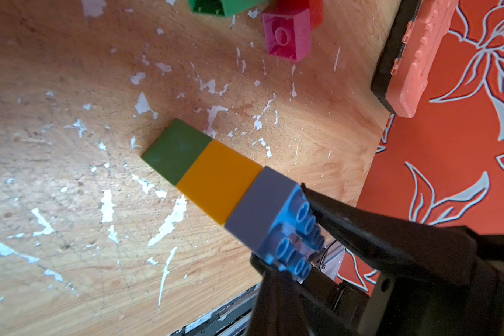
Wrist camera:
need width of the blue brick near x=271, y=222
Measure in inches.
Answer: Roughly 1.3 inches.
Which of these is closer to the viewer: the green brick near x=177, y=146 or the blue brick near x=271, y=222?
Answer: The blue brick.
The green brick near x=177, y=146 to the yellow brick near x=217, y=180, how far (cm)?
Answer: Roughly 3.6 centimetres.
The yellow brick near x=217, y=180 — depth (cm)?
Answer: Roughly 12.5 centimetres.
